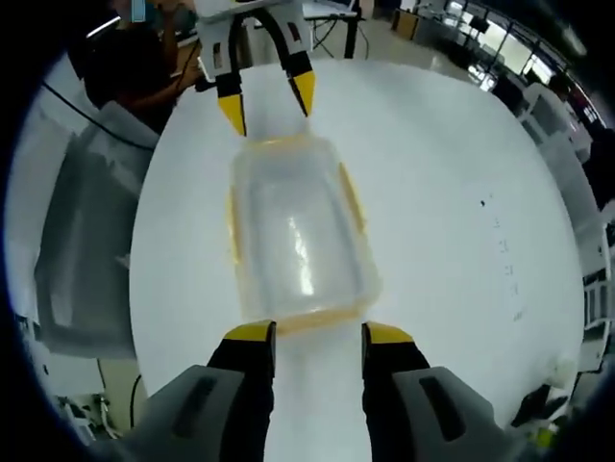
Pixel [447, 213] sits 0.25m from the camera.
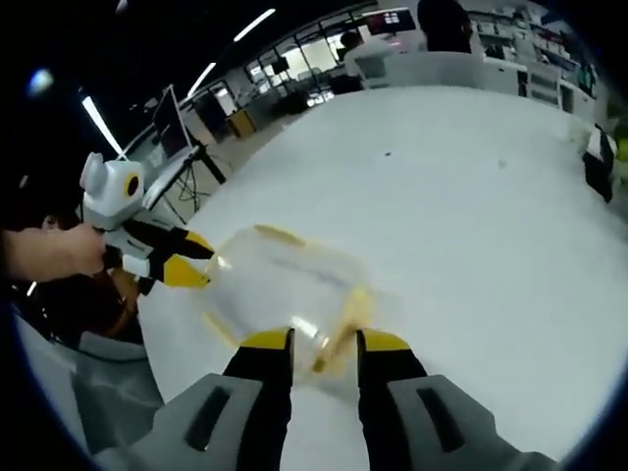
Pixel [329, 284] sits 0.22m from the camera.
